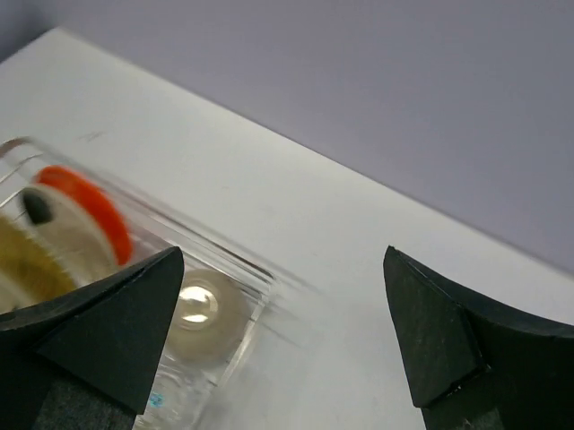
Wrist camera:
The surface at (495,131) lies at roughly 44.4 centimetres from the camera.
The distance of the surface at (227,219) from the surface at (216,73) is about 25.3 centimetres.
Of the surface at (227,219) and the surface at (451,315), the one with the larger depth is the surface at (227,219).
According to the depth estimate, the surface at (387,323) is 51.2 centimetres from the camera.
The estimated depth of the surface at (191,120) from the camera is 63.7 centimetres.
